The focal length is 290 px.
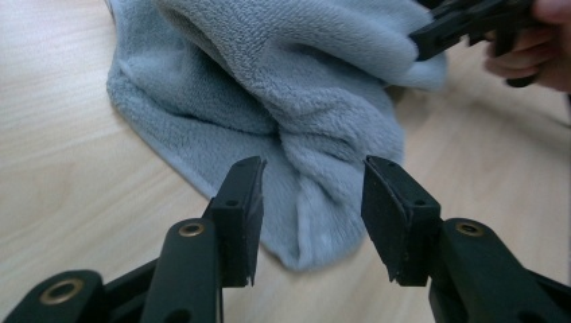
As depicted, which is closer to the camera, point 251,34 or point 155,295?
point 155,295

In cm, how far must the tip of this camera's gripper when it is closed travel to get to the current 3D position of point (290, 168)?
7.3

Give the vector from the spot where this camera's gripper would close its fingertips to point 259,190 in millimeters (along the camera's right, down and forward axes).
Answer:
(-18, 1, -24)

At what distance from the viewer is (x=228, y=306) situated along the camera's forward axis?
5.21 inches

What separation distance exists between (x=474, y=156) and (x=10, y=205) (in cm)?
32.1

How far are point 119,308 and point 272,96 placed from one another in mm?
123

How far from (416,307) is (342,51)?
0.496 feet

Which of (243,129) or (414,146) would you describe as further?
(414,146)

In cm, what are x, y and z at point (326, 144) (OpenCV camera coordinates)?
(2.4, -1.0, 17.5)

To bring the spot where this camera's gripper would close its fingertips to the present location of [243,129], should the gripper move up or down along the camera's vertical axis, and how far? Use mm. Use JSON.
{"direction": "up", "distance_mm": 28}

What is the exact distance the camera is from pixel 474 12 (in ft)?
0.686

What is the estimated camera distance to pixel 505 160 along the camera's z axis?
0.879 ft

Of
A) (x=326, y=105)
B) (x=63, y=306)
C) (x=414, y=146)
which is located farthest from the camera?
(x=414, y=146)

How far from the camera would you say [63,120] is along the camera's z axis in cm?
16.8

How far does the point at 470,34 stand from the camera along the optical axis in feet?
0.712

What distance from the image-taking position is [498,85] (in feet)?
1.214

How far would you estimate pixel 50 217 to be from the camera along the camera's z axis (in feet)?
0.441

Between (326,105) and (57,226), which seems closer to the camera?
(57,226)

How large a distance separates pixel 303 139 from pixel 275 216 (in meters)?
0.049

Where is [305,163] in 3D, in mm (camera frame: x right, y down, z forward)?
(11, 1, 173)

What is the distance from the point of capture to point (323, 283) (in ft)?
0.495

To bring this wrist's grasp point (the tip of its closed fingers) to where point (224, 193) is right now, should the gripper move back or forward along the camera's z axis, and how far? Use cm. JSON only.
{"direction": "back", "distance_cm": 3.4}

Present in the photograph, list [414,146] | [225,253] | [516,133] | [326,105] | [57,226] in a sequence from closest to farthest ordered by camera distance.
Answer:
1. [225,253]
2. [57,226]
3. [326,105]
4. [414,146]
5. [516,133]

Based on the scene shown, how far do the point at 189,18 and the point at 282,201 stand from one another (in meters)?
0.109

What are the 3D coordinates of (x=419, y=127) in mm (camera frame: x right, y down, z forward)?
(121, -31, 263)

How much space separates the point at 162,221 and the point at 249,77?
8.8cm

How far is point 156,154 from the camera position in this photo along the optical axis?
17.1 centimetres
